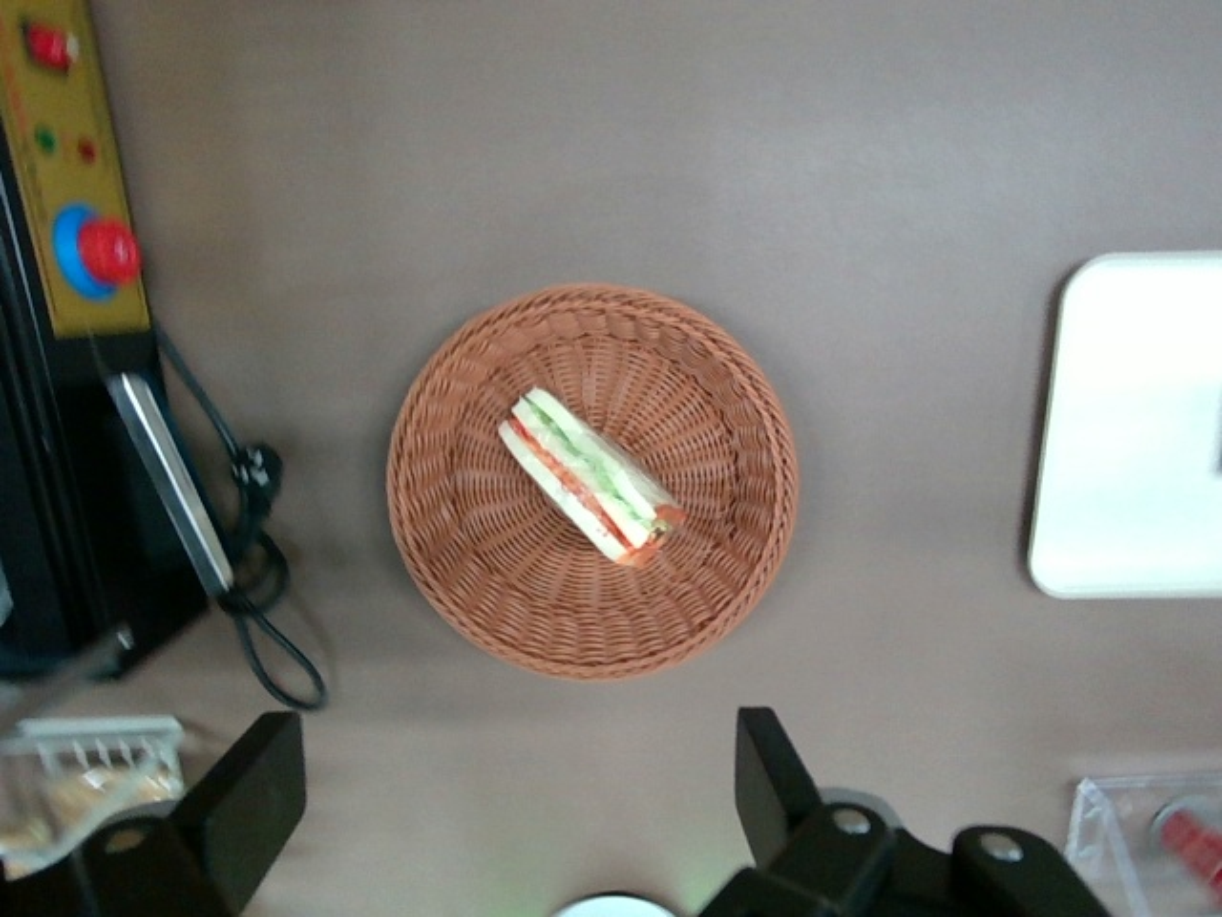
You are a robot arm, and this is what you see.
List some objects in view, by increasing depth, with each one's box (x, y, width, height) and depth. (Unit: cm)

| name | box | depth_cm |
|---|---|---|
| red cylindrical object | [25, 23, 53, 50] | 45.5 |
| red cylindrical object | [76, 218, 65, 67] | 47.8 |
| sandwich | [498, 388, 187, 177] | 48.4 |
| brown wicker basket | [388, 285, 410, 395] | 58.9 |
| clear plastic container | [0, 716, 183, 161] | 64.2 |
| clear plastic container | [1065, 774, 157, 143] | 66.7 |

